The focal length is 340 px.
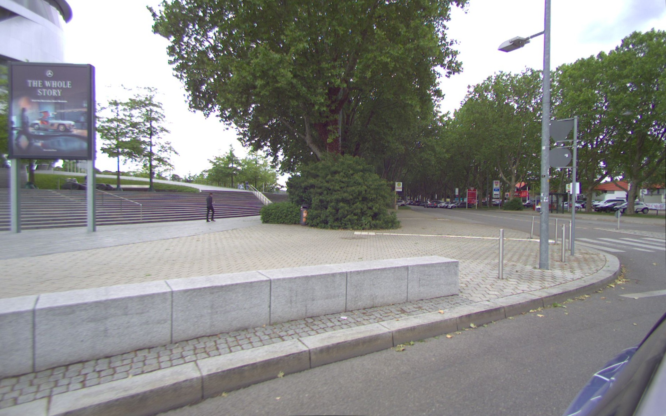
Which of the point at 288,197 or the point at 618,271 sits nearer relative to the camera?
the point at 618,271

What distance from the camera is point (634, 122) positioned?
38.5 metres

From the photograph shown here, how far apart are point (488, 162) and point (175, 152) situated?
45028mm

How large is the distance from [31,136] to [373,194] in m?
14.4

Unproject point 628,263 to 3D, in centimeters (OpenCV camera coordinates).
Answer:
(787, 150, 904)

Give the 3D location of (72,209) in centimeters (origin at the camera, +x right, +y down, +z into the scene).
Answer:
(-1525, 31, 2052)

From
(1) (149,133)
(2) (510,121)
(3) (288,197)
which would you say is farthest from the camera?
(2) (510,121)

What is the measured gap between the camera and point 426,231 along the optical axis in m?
15.3

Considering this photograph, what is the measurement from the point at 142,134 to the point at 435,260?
4089 centimetres

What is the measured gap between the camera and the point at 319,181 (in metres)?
17.1

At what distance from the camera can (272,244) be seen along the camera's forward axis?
1029 cm

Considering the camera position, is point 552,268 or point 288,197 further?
point 288,197

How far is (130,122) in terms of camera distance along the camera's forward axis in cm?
3446

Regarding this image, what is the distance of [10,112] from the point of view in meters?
13.3

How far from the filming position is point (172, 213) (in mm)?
24220

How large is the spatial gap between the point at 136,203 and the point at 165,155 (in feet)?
37.2

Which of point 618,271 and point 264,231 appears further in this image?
point 264,231

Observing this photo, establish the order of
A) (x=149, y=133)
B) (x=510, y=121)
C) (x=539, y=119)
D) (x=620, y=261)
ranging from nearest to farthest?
1. (x=620, y=261)
2. (x=149, y=133)
3. (x=539, y=119)
4. (x=510, y=121)

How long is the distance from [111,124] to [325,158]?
1265 inches

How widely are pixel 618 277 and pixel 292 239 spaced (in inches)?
335

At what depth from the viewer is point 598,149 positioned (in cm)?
4551

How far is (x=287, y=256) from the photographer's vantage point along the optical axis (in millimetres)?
8110

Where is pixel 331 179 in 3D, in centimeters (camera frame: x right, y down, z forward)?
(17, -119, 1714)
